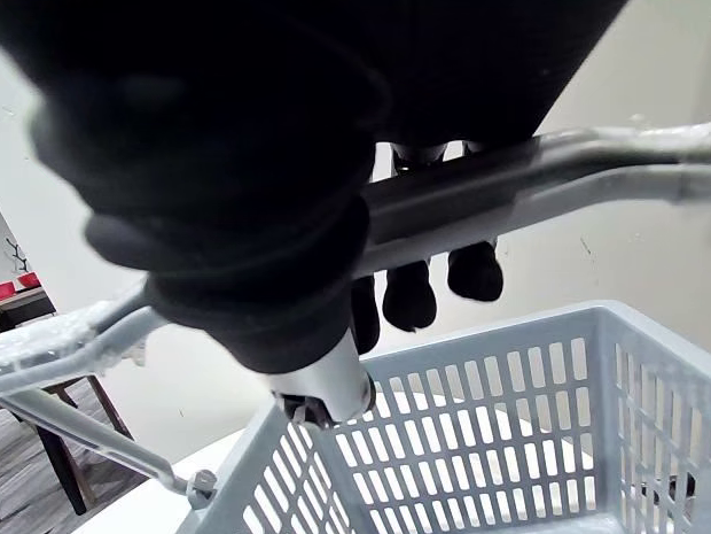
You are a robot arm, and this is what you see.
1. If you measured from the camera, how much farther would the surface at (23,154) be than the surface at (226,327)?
47.4 cm
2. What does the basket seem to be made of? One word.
plastic
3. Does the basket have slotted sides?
yes, it does
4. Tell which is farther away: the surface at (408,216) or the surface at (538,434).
The surface at (538,434)
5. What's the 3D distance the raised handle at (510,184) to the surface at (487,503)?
32.6 cm
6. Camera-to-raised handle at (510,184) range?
7.4 cm
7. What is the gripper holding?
a grey basket handle
